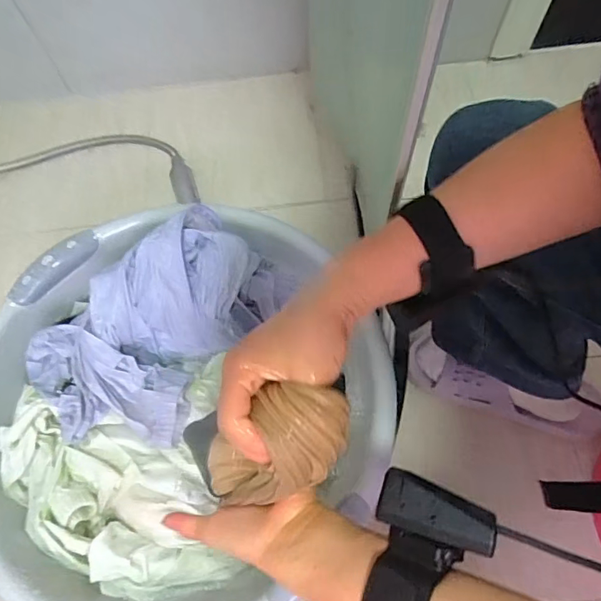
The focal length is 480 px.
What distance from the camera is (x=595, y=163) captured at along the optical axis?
0.920 ft

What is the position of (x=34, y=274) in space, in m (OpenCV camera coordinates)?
(-0.301, -0.029, 0.549)

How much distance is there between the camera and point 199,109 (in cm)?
85.3

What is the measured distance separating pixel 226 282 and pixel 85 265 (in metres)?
0.189

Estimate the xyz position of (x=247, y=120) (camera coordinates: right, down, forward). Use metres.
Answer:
(-0.093, -0.318, 0.854)

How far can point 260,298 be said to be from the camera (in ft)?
1.844

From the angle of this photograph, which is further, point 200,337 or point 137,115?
point 137,115

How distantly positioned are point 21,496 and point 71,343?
163mm

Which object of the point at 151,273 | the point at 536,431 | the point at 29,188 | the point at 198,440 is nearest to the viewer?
the point at 198,440

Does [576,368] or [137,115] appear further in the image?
[137,115]

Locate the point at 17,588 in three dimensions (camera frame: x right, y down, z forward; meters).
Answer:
(-0.247, 0.252, 0.424)

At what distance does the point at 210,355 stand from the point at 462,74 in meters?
0.783

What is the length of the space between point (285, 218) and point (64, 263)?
371 mm

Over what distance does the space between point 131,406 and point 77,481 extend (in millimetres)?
91

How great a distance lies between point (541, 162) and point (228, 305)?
0.329 meters

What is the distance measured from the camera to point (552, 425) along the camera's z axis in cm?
65.4

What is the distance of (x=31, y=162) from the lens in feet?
2.779

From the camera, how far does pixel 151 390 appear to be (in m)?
0.508

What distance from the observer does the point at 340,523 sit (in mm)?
318

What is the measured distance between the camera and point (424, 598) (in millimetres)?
266

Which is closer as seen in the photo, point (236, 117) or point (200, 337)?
point (200, 337)

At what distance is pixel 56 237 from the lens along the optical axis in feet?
2.698

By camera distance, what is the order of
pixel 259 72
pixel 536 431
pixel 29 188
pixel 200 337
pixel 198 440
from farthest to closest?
pixel 259 72
pixel 29 188
pixel 536 431
pixel 200 337
pixel 198 440
